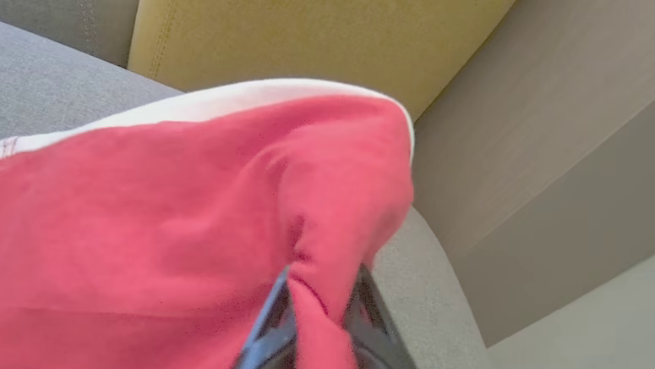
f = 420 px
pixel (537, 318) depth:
0.56 m
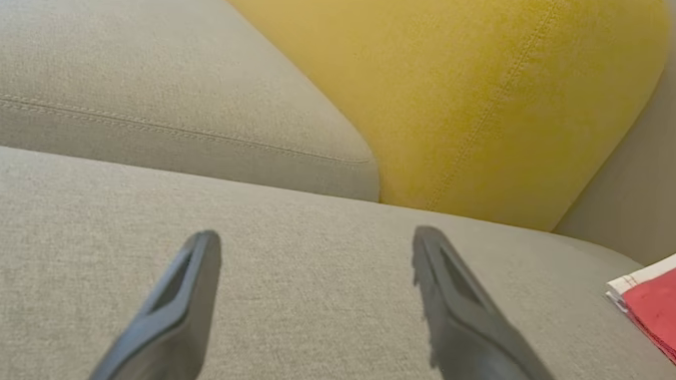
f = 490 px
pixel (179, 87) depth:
0.50 m
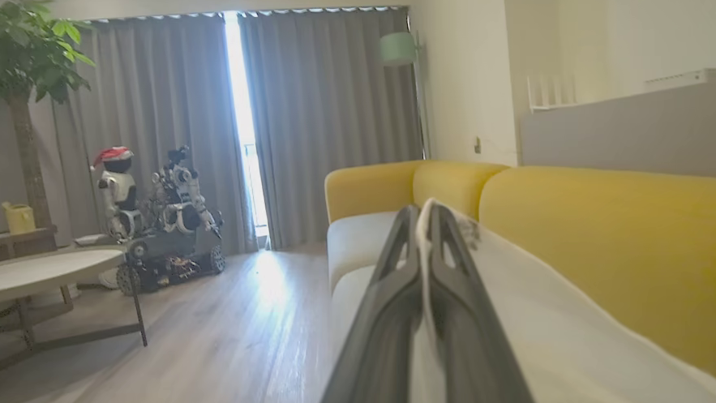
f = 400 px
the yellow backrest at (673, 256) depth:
0.61 m
